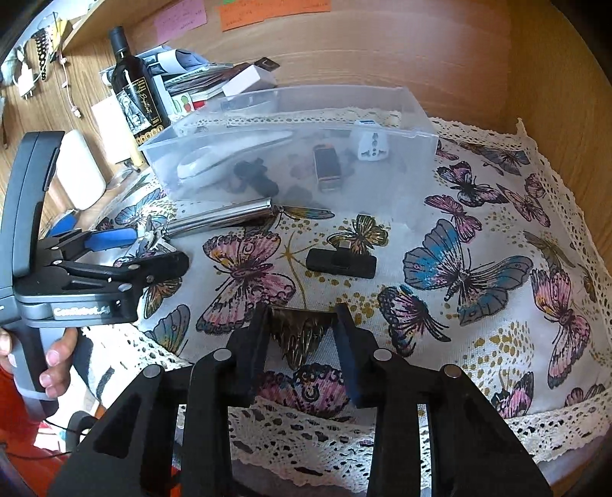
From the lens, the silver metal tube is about 18 cm away.
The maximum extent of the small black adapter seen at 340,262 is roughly 4 cm.
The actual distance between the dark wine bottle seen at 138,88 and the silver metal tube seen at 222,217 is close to 31 cm.
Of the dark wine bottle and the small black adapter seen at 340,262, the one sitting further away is the dark wine bottle.
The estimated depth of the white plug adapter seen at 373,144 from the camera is 13 cm.
